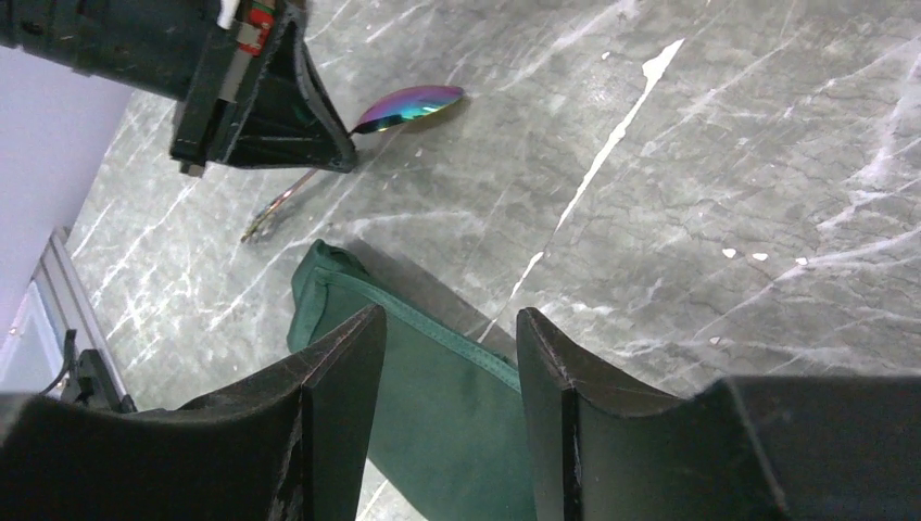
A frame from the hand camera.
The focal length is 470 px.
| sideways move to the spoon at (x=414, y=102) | left: 25 mm |
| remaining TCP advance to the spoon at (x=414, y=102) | 153 mm |
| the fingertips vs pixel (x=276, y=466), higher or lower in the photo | higher |
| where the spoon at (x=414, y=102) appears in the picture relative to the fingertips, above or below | above |
